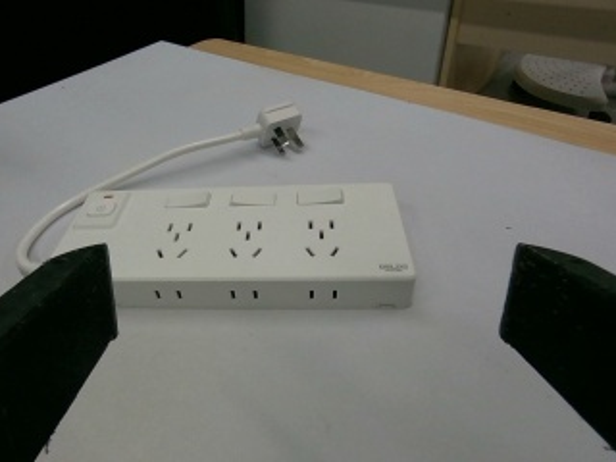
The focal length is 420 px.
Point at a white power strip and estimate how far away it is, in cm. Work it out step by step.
Position in the image: (274, 245)
Opposite edges: (58, 246), (407, 246)
Apparent size = 407 − 58 = 349 px
Physical size ≈ 20.9 cm
Depth = focal length × physical size ÷ apparent size = 420 × 20.9 ÷ 349 = 25.2 cm
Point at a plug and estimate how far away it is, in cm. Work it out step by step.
Position in the image: (280, 118)
Opposite edges: (278, 107), (282, 153)
Apparent size = √((282 − 278)² + (153 − 107)²) = 46 px
Physical size ≈ 3.8 cm
Depth = focal length × physical size ÷ apparent size = 420 × 3.8 ÷ 46 = 34.7 cm
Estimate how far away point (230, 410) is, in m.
0.196
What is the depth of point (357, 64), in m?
1.492
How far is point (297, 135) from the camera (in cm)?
36.4
